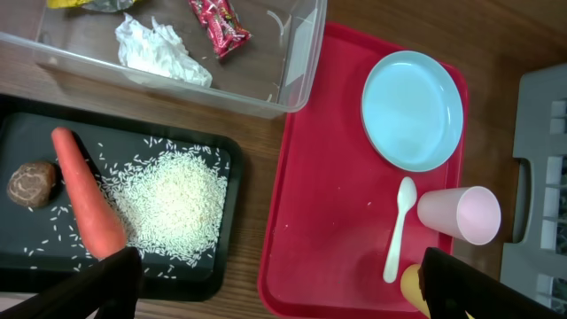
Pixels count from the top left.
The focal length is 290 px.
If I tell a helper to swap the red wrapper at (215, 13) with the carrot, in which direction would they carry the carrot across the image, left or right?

Right.

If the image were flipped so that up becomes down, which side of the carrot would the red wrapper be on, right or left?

Right.

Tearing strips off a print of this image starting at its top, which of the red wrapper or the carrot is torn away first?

The red wrapper.

